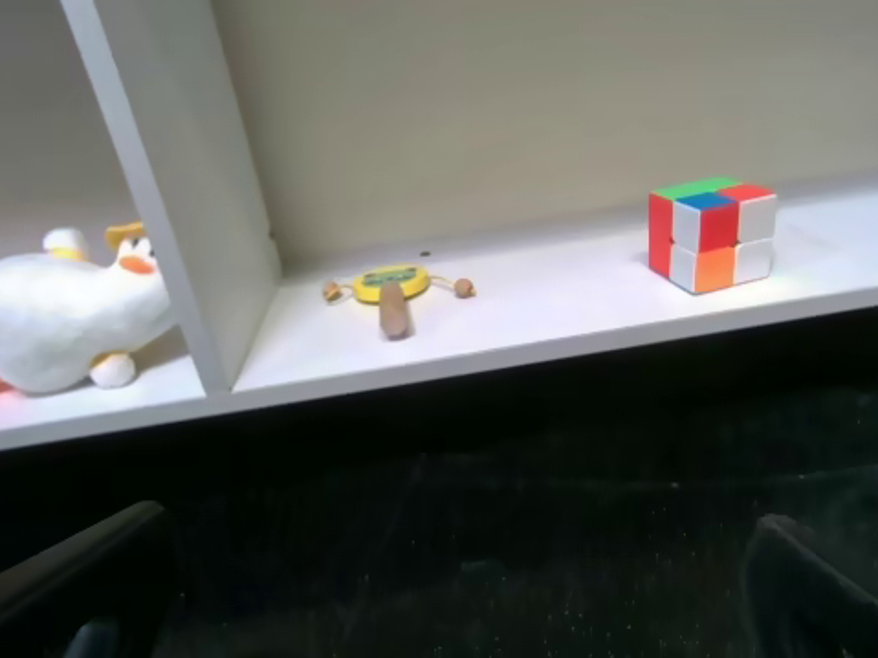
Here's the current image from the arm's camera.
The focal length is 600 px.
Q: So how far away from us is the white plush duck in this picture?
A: approximately 12.3 inches
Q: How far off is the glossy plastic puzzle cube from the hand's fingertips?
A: approximately 10.7 inches
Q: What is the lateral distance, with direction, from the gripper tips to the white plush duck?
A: 8.4 inches to the left
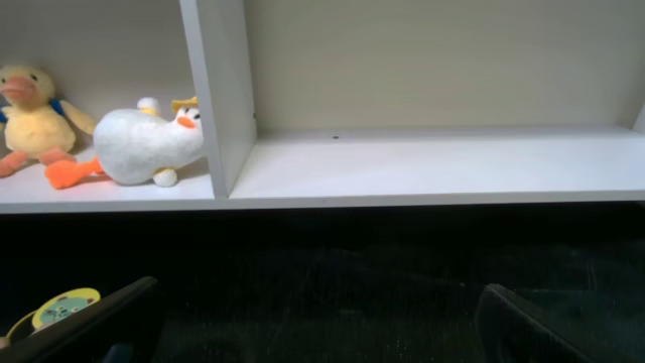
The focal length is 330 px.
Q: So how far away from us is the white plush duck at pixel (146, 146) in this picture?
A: approximately 12.6 inches
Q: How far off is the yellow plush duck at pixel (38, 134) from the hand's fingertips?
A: approximately 17.4 inches
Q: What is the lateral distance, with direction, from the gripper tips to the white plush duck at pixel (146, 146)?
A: 6.8 inches to the left
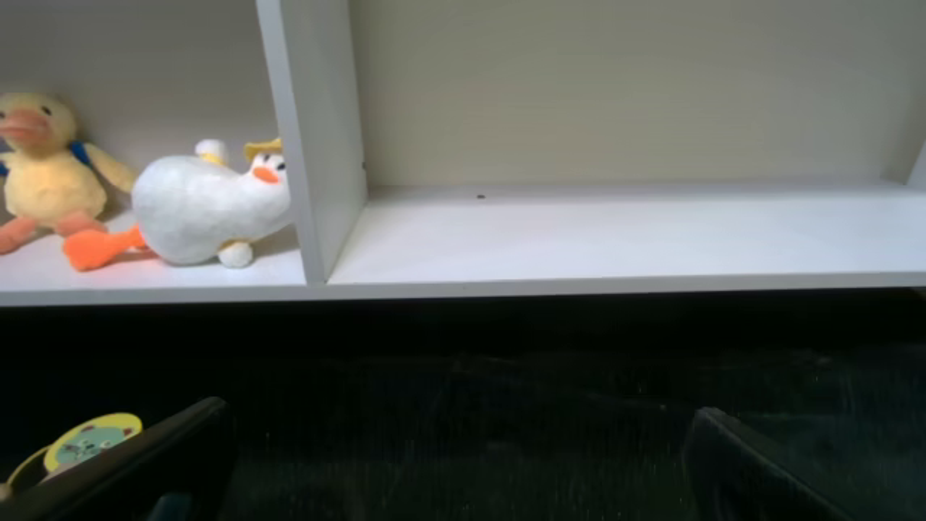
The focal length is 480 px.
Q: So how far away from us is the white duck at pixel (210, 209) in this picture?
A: approximately 12.6 inches
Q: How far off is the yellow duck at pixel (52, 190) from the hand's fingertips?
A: approximately 17.4 inches
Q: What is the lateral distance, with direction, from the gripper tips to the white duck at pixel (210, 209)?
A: 6.8 inches to the left
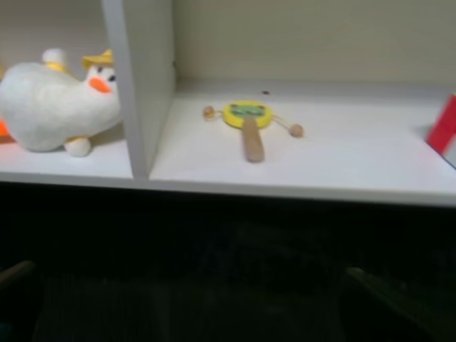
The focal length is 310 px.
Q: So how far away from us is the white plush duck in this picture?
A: approximately 10.2 inches
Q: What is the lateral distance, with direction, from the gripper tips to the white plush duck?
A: 4.5 inches to the left
